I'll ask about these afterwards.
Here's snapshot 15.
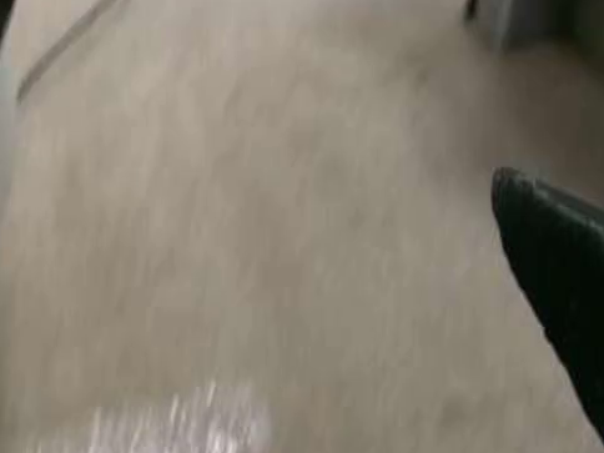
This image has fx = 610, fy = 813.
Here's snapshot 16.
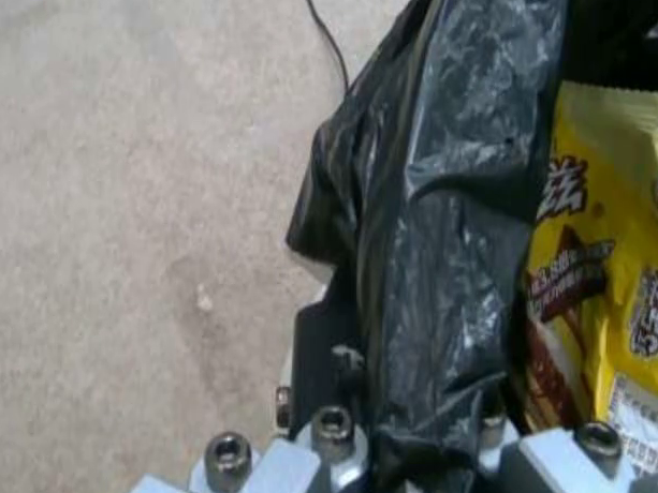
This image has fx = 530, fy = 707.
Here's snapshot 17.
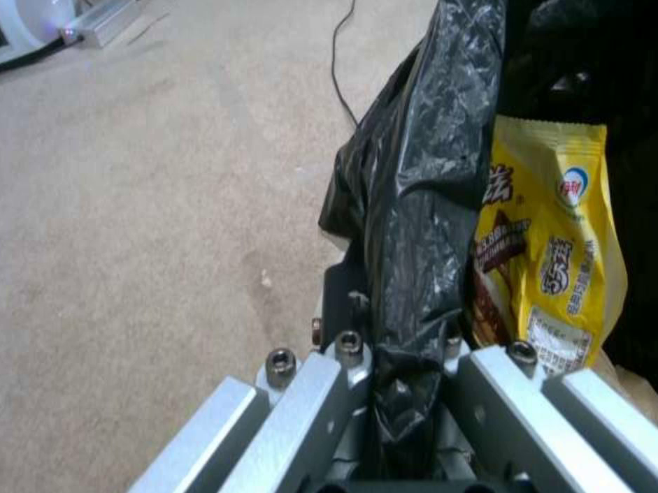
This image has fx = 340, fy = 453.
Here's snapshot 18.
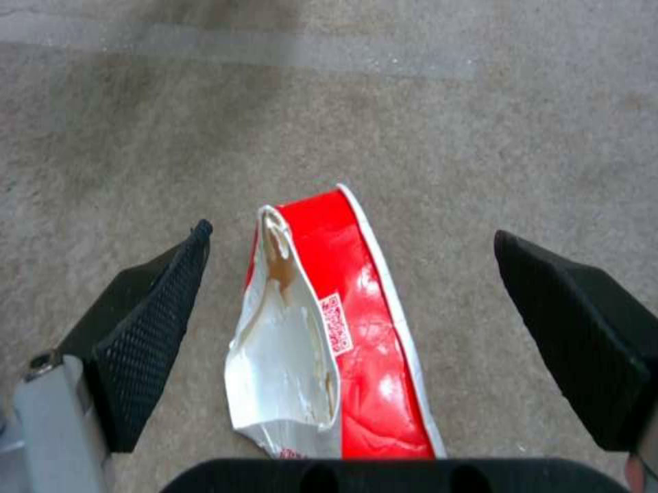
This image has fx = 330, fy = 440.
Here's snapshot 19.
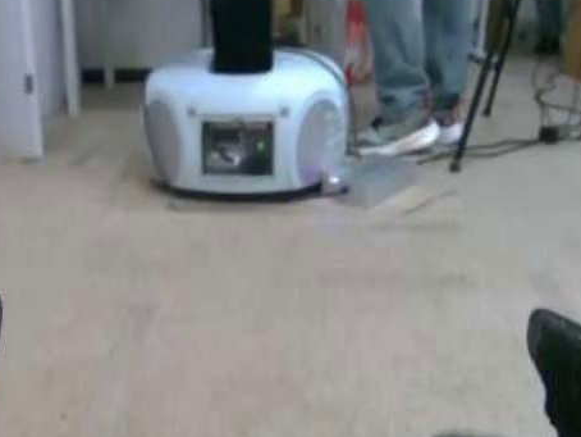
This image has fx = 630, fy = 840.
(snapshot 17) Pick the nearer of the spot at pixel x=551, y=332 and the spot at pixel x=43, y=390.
spot at pixel x=551, y=332
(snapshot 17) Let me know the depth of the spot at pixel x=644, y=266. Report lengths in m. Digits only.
0.204
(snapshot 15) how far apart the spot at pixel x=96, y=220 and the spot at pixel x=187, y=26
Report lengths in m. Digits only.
0.299
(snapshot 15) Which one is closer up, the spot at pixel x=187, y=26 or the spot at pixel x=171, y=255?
spot at pixel x=171, y=255
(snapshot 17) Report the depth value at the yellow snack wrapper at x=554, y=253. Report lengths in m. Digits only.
0.193
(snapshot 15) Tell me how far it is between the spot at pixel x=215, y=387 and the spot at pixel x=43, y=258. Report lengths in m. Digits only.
0.179
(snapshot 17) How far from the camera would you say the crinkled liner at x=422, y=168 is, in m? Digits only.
0.108
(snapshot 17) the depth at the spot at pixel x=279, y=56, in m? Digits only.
1.022
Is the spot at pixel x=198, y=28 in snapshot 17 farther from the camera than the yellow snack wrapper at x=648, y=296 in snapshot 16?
yes
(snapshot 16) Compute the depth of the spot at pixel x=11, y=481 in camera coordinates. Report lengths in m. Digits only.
0.444
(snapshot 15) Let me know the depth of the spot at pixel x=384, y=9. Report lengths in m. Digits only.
0.805
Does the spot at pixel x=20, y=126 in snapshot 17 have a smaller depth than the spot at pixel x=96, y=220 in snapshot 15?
no
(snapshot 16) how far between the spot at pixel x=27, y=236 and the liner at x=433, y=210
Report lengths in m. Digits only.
0.626
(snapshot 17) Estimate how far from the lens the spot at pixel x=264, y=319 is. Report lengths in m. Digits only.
0.524
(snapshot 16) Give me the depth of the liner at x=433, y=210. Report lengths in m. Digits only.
0.110
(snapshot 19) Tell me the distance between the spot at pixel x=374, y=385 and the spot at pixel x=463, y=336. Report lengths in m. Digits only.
0.201
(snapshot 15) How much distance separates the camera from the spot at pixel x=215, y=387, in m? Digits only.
0.415
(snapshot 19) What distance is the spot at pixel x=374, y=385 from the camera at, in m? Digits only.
0.903
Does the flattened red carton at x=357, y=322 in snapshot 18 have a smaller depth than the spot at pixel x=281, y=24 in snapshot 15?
yes
